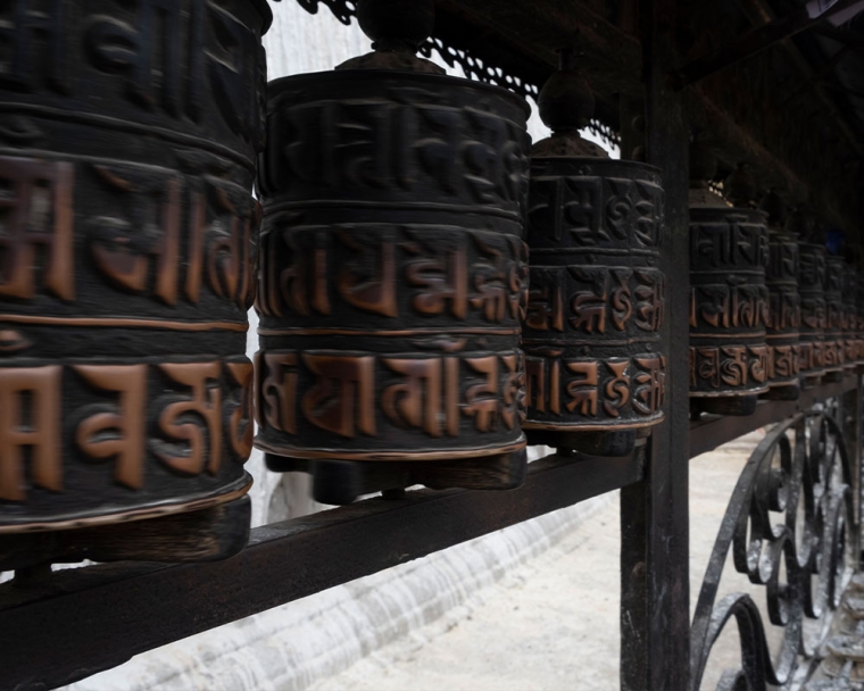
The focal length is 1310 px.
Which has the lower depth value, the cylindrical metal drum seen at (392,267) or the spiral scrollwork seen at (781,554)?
the cylindrical metal drum

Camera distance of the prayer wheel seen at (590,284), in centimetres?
130.8 cm

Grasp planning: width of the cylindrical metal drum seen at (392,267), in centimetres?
21.5 cm

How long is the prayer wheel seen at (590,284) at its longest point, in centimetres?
40.3 cm

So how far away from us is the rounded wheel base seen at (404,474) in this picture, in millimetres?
1131 mm

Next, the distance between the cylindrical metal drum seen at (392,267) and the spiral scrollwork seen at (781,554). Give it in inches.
68.3 in

